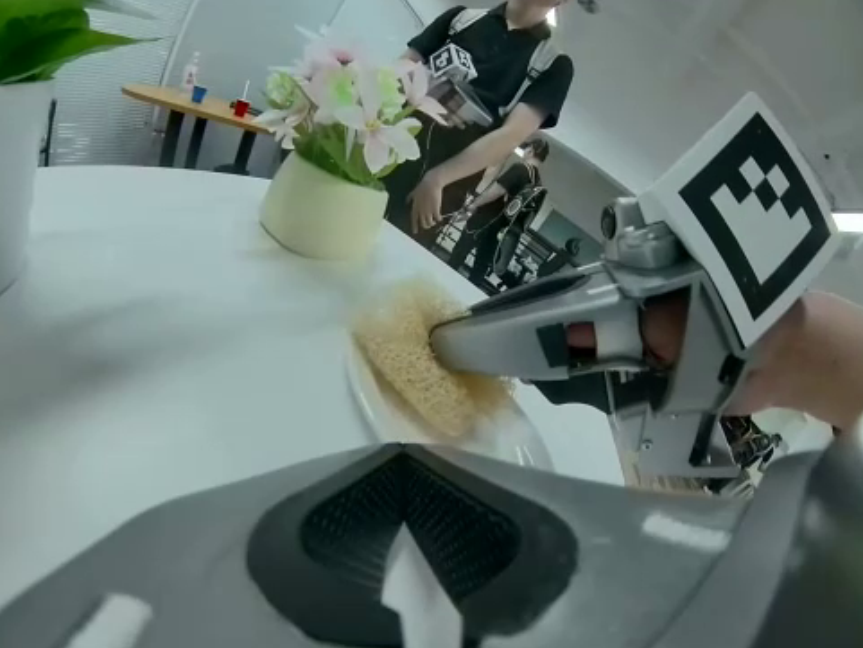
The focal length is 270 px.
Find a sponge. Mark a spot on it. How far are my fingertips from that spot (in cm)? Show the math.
Where the fingertips would meet: pixel (416, 435), depth ≈ 11.0 cm
Sponge: pixel (392, 327), depth ≈ 15.0 cm
Ahead = object depth - fingertip depth = 15.0 - 11.0 = 4.0 cm
Right of the fingertips ≈ -1.1 cm
Down from the fingertips ≈ -4.4 cm
Total distance = √(ahead² + right² + down²) = √(4.0² + (-1.1)² + (-4.4)²) = 6.0 cm
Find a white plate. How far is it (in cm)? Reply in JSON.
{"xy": [508, 437], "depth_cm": 17.9}
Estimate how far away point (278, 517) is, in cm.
5.0
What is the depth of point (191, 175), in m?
0.251
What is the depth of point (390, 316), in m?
0.150
